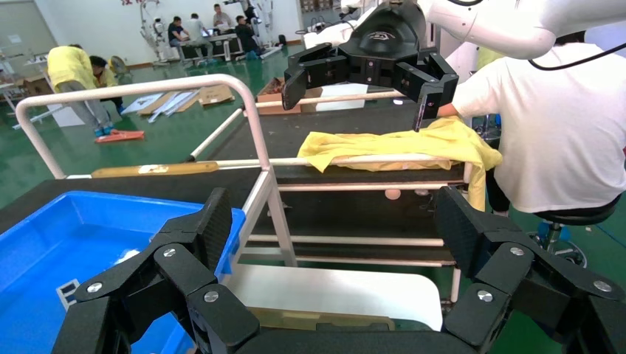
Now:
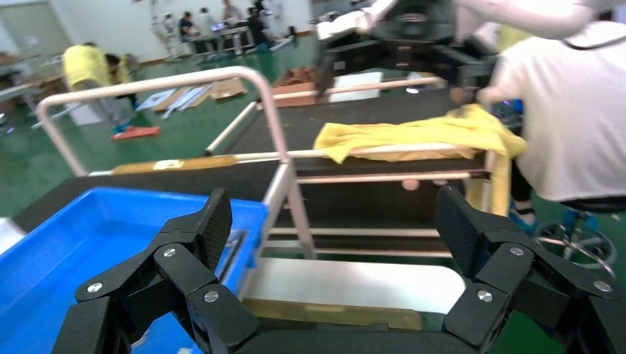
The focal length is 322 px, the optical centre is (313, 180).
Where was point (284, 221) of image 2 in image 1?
[263, 228]
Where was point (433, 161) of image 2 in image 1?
[413, 172]
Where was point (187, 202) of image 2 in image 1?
[166, 207]
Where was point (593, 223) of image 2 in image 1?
[566, 234]
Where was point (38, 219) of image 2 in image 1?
[10, 222]
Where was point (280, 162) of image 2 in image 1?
[261, 169]
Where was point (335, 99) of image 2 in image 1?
[321, 108]
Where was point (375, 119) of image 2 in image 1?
[358, 129]
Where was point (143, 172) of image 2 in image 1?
[125, 176]
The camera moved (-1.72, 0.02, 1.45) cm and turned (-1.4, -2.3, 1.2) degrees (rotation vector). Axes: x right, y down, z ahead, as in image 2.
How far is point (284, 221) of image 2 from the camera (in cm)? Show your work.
In image 1: (263, 228)
Lens distortion: small
With the camera's turn undone = (263, 228) rotated by (1.4, 2.3, -1.2) degrees = (277, 221)
Shift in x = 277 - 284 = -7 px, too small to triangulate
Depth: about 135.9 cm
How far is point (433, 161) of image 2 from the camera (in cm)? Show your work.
In image 1: (413, 172)
Lens distortion: small
With the camera's turn undone = (413, 172) rotated by (1.4, 2.3, -1.2) degrees = (427, 162)
Shift in x = 427 - 433 = -6 px, too small to triangulate
Depth: about 112.9 cm
